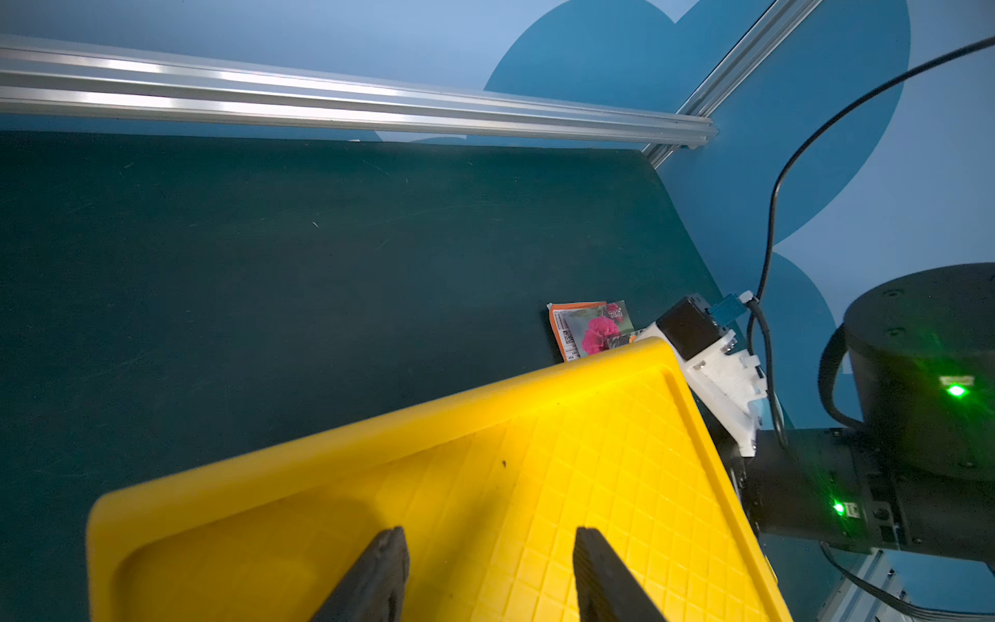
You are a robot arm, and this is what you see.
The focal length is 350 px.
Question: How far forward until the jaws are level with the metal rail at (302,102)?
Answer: Around 12.2 inches forward.

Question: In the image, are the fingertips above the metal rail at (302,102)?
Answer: No.

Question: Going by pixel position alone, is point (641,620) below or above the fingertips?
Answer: Point (641,620) appears below the fingertips in the picture.

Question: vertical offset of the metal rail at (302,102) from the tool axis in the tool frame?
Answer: Go 4.5 inches up.

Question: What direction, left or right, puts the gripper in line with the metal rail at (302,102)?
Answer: Left, I think.

